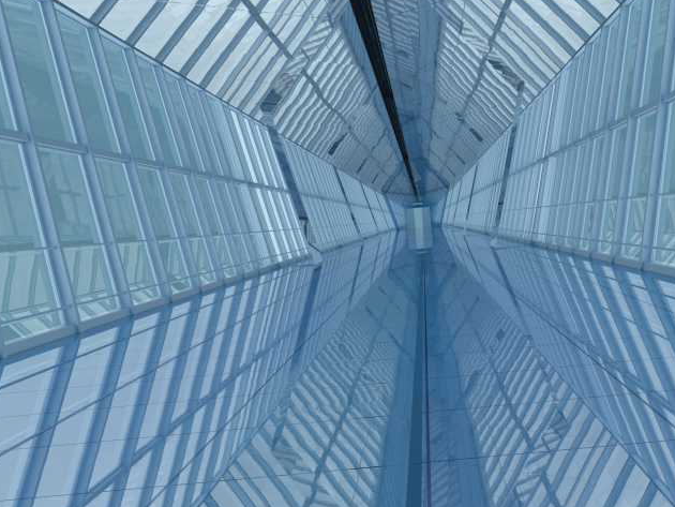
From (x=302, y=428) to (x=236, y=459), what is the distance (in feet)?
1.81

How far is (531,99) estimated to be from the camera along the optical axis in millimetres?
25194

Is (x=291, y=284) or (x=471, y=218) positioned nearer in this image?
(x=291, y=284)

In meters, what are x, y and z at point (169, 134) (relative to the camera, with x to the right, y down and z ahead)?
(-5.93, -4.03, 33.11)

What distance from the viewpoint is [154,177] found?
101ft

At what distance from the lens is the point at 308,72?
1809 centimetres

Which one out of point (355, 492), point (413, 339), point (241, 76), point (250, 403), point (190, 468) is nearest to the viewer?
point (355, 492)

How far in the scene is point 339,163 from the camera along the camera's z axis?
178 feet

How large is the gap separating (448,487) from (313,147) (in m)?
38.8

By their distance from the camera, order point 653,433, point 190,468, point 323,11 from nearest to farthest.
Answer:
point 653,433 < point 190,468 < point 323,11

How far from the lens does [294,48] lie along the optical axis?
15.4 meters

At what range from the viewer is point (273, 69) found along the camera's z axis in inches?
717

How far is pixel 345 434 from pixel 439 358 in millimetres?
2127

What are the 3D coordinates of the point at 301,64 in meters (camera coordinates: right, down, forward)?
(-0.72, -3.37, 17.17)

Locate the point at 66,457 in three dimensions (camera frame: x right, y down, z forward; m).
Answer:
(-1.22, 0.84, 4.84)

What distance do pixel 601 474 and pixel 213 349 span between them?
5.29 m

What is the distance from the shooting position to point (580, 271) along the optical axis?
13642mm

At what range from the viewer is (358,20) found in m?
13.0

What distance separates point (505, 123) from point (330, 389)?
3382 centimetres

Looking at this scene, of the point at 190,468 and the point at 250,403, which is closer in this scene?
the point at 190,468

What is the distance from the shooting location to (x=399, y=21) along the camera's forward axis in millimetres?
12935

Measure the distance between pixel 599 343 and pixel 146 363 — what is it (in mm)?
3530

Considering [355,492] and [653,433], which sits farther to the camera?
[653,433]
